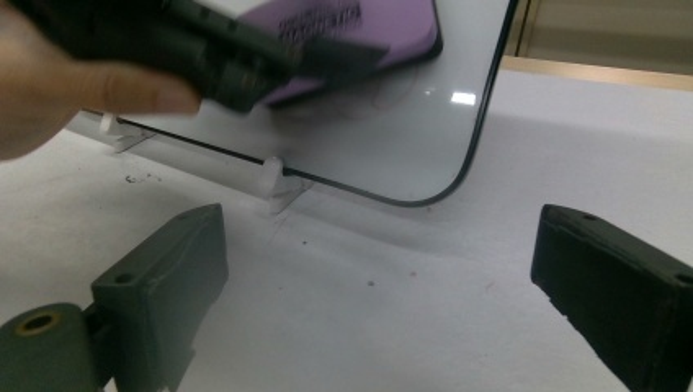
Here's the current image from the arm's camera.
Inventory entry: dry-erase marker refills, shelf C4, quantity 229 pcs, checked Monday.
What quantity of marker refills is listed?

229 pcs

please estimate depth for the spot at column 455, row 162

17.1 centimeters.

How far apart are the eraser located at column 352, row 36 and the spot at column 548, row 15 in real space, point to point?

133.7 centimeters.

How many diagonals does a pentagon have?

A pentagon has five diagonals.

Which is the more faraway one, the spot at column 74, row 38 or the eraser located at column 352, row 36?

The eraser located at column 352, row 36.

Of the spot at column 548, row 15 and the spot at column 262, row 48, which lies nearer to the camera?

The spot at column 262, row 48.

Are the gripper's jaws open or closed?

The jaws are open, with a wide gap between them.

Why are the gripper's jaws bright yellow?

They aren't; they're dark, nearly black.

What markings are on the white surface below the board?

It has a few small dark and reddish specks and marks.

